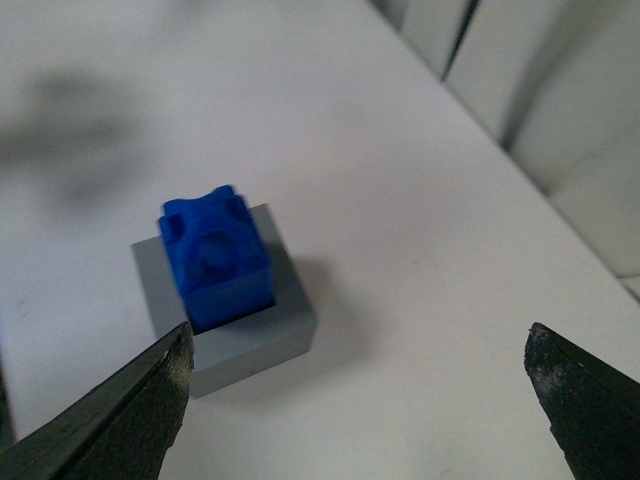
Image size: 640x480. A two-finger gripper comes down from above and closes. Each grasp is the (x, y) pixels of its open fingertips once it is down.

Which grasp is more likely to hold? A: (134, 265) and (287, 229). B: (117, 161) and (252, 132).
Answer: A

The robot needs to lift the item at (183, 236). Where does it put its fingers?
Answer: [[140, 245], [293, 246]]

